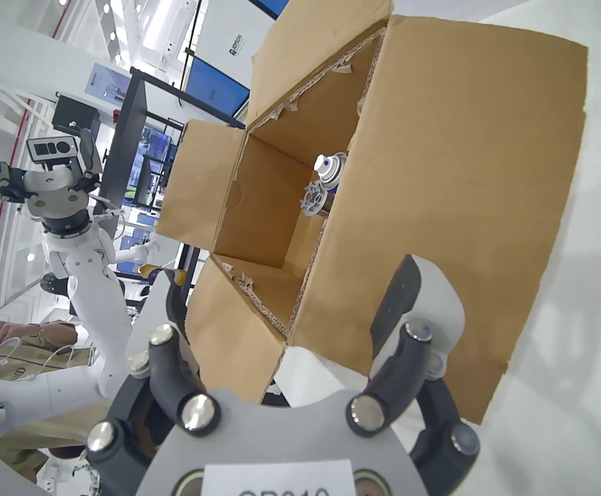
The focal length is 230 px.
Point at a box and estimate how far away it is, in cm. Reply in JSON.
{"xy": [462, 145], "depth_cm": 13.0}
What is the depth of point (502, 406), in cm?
16.6
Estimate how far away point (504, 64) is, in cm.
11.9
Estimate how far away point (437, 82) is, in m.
0.133
